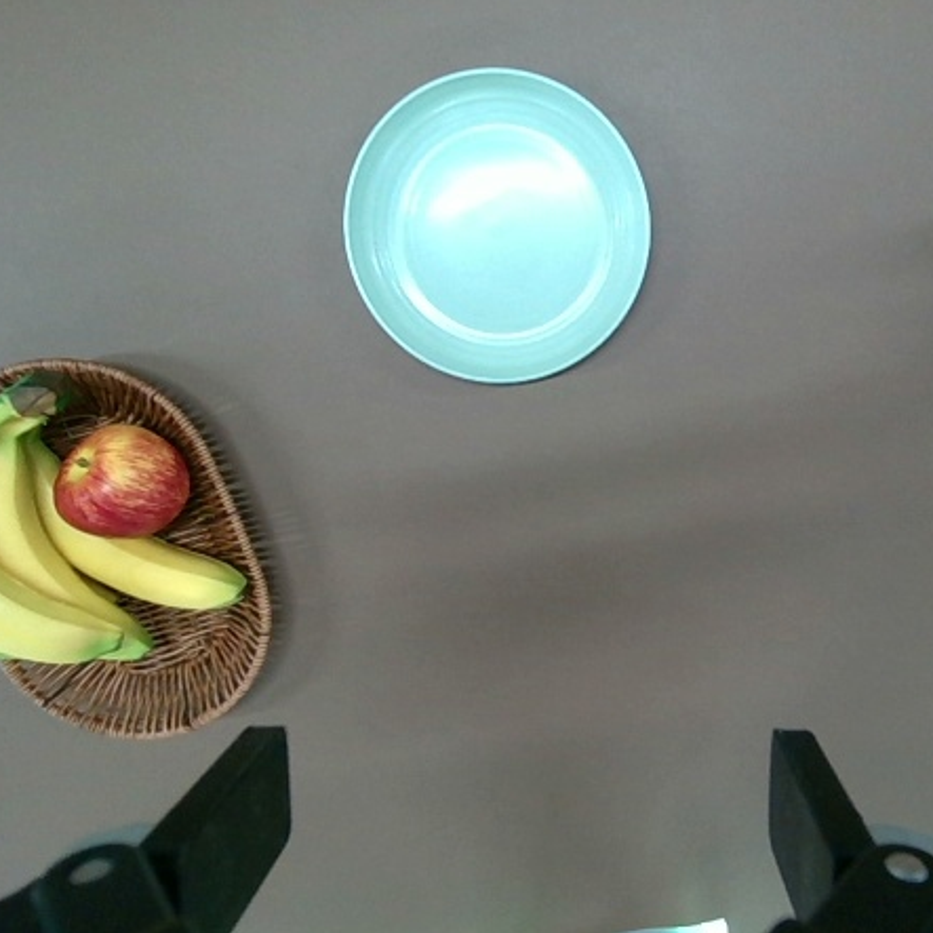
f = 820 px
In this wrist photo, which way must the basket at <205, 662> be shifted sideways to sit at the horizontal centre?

right

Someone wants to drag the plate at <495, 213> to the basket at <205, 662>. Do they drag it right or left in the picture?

left

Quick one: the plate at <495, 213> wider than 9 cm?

yes

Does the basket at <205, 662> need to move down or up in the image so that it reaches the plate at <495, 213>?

up

